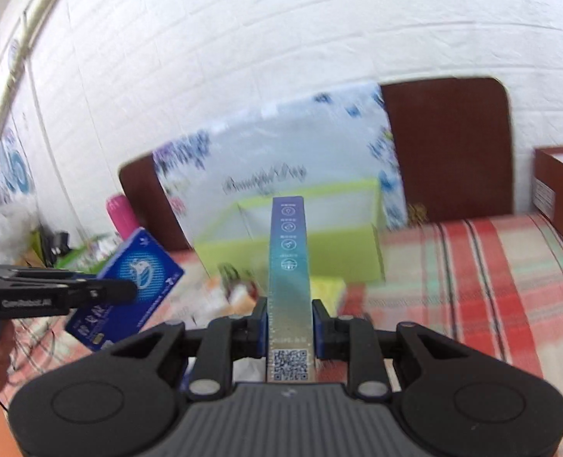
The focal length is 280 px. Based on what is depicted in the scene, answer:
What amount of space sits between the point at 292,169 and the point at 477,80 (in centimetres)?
35.3

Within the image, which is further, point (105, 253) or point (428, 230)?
point (105, 253)

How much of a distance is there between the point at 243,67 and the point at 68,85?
0.607 m

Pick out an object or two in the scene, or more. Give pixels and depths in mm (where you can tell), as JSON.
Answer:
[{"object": "white emblem", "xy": [147, 272], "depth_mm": 219}, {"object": "long blue-to-gold box", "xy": [290, 270]}]

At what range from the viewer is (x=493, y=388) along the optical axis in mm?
44

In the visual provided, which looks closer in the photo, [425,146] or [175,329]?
[175,329]

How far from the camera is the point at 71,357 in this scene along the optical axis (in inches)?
15.50

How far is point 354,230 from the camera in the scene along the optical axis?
32.9 cm

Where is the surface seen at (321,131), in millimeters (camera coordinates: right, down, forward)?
(64, -158, 448)

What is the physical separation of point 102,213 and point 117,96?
39.0 cm

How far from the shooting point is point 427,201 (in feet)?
1.437

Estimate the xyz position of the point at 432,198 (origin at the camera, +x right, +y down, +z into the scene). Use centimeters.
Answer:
(25.2, -5.2, 43.3)

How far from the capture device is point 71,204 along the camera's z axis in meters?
0.844

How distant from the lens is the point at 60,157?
75.7cm

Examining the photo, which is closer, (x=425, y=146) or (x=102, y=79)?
(x=425, y=146)

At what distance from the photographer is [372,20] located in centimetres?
34.9

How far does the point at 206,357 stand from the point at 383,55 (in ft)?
1.542

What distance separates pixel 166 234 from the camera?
0.688 metres
